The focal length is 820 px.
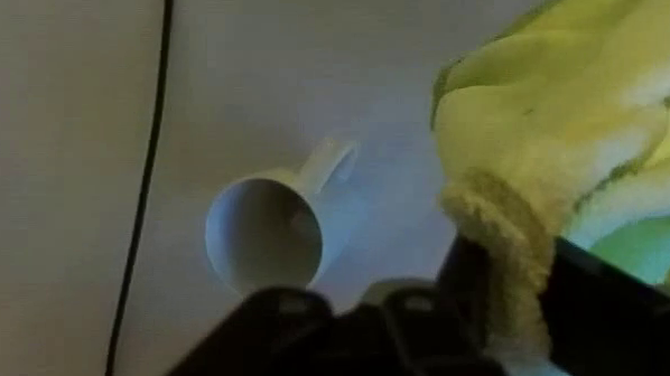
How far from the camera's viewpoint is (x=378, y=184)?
589mm

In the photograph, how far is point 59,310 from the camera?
0.72m

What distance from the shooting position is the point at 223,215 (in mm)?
518

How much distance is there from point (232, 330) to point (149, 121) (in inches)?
21.63

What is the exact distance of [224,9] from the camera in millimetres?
607

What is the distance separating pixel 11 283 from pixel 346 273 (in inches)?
12.49

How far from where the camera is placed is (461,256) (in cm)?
15.0

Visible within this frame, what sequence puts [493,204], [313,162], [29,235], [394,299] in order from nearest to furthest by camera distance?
[394,299]
[493,204]
[313,162]
[29,235]

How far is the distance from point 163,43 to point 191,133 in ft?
0.24

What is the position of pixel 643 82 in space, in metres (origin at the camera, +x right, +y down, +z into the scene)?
(0.063, -0.022, 0.165)

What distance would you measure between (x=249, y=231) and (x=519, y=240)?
404 millimetres

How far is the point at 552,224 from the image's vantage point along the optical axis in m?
0.15

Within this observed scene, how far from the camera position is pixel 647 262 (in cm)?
17.7

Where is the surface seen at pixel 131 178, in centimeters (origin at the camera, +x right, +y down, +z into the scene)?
(-16.4, -0.8, 66.7)

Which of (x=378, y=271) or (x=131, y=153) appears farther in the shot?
(x=131, y=153)

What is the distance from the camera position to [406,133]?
57.4cm

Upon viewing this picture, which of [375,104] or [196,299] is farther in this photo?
[196,299]

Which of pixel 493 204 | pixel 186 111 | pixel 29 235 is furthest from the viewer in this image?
pixel 29 235

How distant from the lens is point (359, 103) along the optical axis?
58.2 centimetres

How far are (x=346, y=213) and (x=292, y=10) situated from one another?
160mm

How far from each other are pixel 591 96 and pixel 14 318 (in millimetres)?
680

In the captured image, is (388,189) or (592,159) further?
(388,189)

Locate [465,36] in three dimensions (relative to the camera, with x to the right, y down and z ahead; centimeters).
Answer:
(8.7, -10.2, 54.4)
